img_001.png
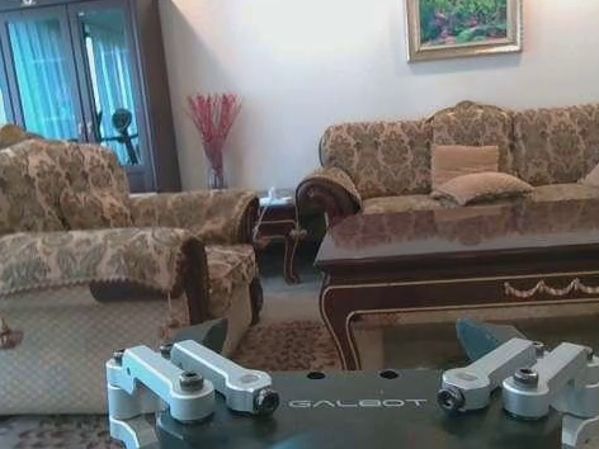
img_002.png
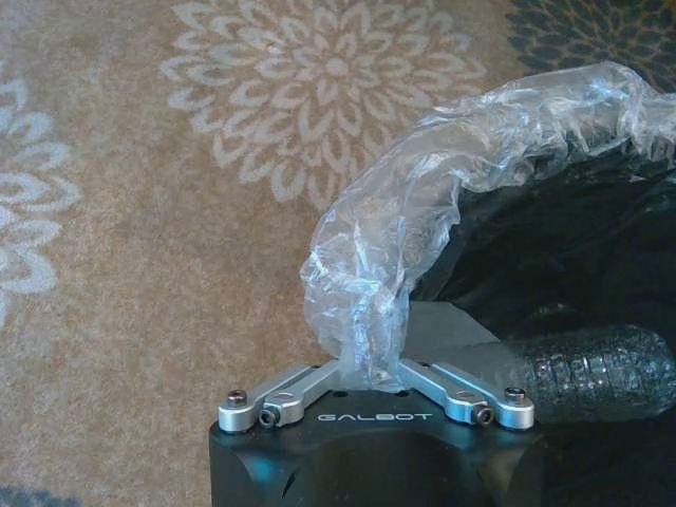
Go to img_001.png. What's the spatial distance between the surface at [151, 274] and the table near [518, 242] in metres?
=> About 1.17 metres apart.
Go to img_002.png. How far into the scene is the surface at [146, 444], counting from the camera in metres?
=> Depth: 0.40 metres.
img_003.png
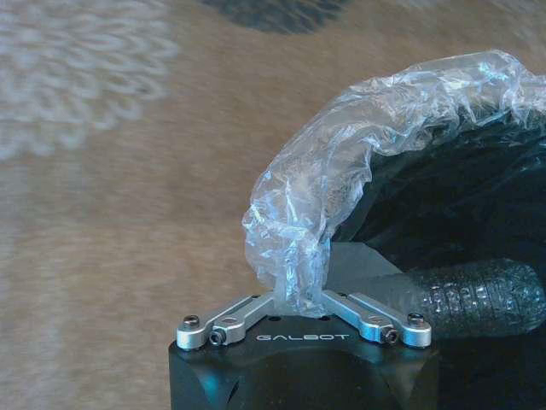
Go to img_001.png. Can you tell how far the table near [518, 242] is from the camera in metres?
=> Close to 1.64 metres.
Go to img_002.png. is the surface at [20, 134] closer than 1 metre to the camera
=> Yep.
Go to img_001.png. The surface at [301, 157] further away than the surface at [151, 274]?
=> Yep.
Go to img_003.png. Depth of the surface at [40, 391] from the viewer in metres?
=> 0.38 metres from the camera.
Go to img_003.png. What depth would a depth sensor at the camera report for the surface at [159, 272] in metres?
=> Its depth is about 0.46 metres.
